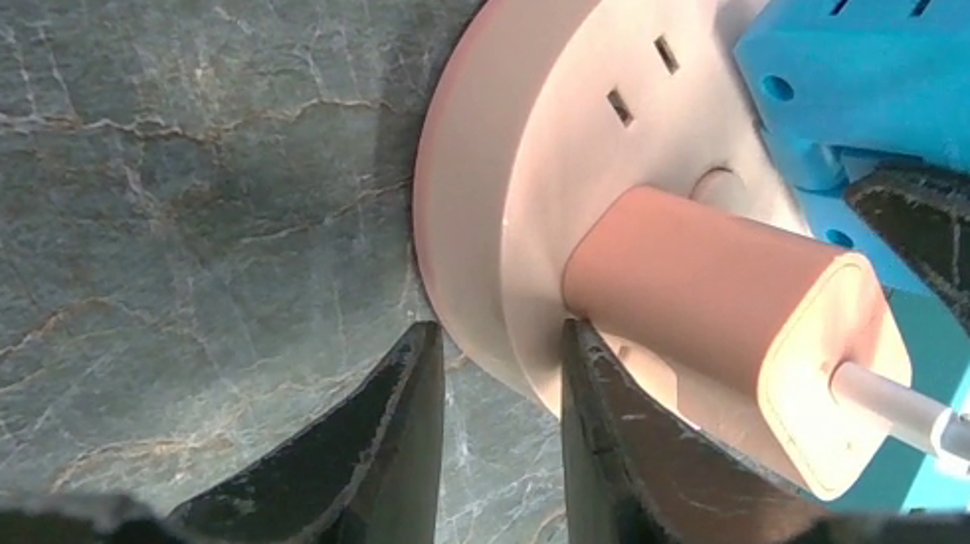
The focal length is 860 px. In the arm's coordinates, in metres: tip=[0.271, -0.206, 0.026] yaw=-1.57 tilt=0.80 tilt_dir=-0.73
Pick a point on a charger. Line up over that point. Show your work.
Charger: pixel (735, 323)
Where the gripper would land: (497, 342)
Offset right in the image ≈ 0.012 m
Offset up in the image ≈ 0.015 m
Image right, in the arm's axes = (cos(yaw), sin(yaw)) = (cos(-1.57), sin(-1.57)) = (0.001, -1.000)
Image up, in the arm's axes = (-sin(yaw), cos(yaw)) = (1.000, 0.001)
Move = offset right * image right + offset up * image up = 0.012 * (0.001, -1.000) + 0.015 * (1.000, 0.001) = (0.015, -0.012) m
Target = tip + move = (0.271, -0.206) + (0.015, -0.012) = (0.286, -0.218) m
Distance to move = sqrt(0.015^2 + (-0.012)^2) = 0.019 m
Lined up to begin with (within 0.02 m)? 0.019 < 0.02, so yes
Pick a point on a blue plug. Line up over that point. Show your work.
Blue plug: pixel (943, 76)
Where the gripper would land: (497, 342)
Offset right in the image ≈ 0.044 m
Offset up in the image ≈ 0.048 m
Image right, in the arm's axes = (cos(yaw), sin(yaw)) = (cos(-1.57), sin(-1.57)) = (0.001, -1.000)
Image up, in the arm's axes = (-sin(yaw), cos(yaw)) = (1.000, 0.001)
Move = offset right * image right + offset up * image up = 0.044 * (0.001, -1.000) + 0.048 * (1.000, 0.001) = (0.048, -0.044) m
Target = tip + move = (0.271, -0.206) + (0.048, -0.044) = (0.319, -0.250) m
Distance to move = sqrt(0.048^2 + (-0.044)^2) = 0.065 m
Lined up to begin with (within 0.02 m)? 0.065 >= 0.02, so no
